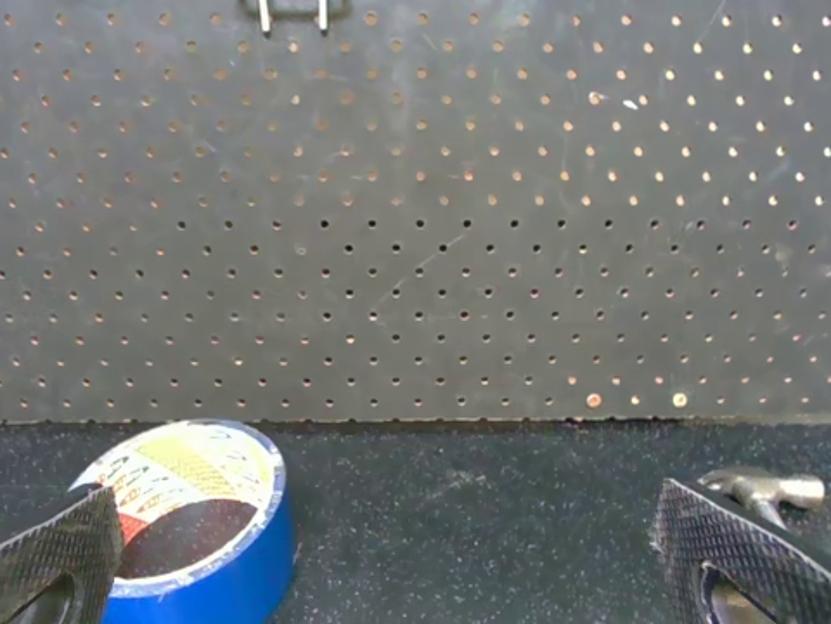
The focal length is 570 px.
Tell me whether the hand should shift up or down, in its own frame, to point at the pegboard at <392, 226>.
Down.
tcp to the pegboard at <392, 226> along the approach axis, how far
Approx. 0.218 m.
